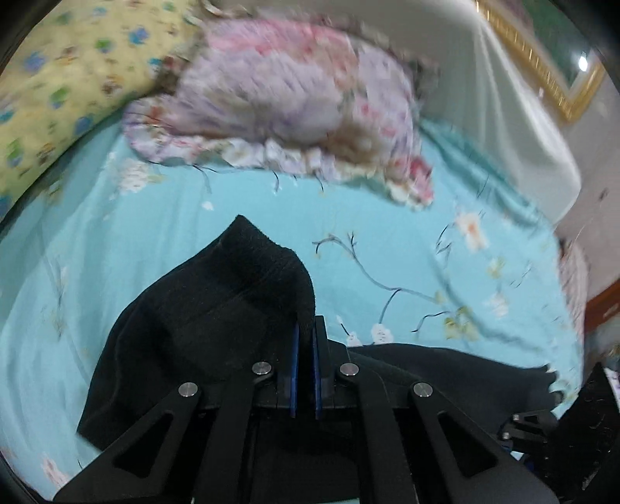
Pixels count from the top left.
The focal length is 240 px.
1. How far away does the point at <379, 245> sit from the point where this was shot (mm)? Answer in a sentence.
The estimated depth of the point at <379, 245> from the camera is 277 mm.
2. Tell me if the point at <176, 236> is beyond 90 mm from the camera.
yes
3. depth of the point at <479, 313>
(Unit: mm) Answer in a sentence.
The camera sees the point at <479, 313> at a depth of 281 mm.
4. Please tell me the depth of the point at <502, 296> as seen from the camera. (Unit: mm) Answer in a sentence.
The distance between the lens and the point at <502, 296> is 323 mm.
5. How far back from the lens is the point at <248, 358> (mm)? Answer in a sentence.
The z-distance from the camera to the point at <248, 358> is 118 mm.
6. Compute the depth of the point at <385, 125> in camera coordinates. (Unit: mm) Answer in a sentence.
The distance between the lens and the point at <385, 125> is 289 mm.
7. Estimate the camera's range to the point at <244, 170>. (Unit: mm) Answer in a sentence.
The depth of the point at <244, 170> is 262 mm.
